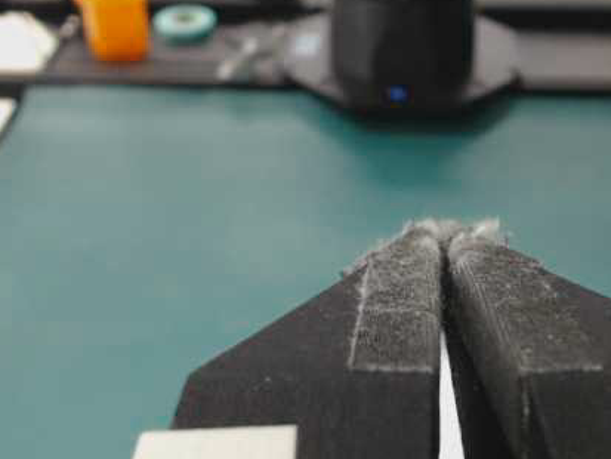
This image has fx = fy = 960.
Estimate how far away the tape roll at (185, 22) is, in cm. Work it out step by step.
Real size ≈ 5.9 cm
Edge pixels: (153, 24), (216, 24)
Size in the image = 216 - 153 = 63 px
Distance from the camera = focal length * real size / size in the image = 960 * 5.9 / 63 = 89.9 cm
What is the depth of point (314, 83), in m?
0.801
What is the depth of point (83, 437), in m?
0.496
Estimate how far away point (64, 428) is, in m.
0.500
